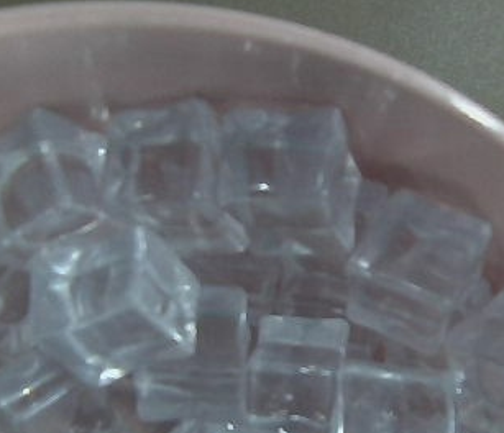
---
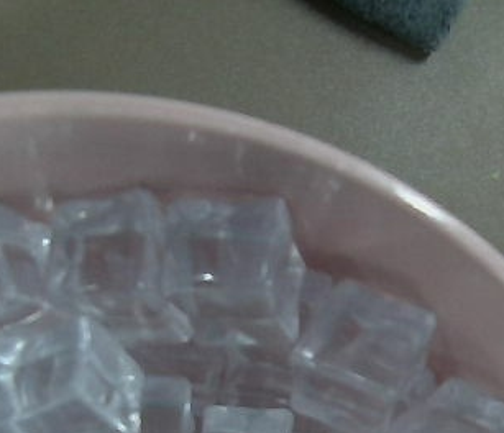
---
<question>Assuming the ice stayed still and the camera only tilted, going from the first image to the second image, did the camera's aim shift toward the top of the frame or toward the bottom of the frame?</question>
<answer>Toward the top of the frame.</answer>
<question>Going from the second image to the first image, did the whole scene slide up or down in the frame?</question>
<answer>Up.</answer>
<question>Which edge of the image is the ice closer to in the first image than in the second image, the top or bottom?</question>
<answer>Top.</answer>
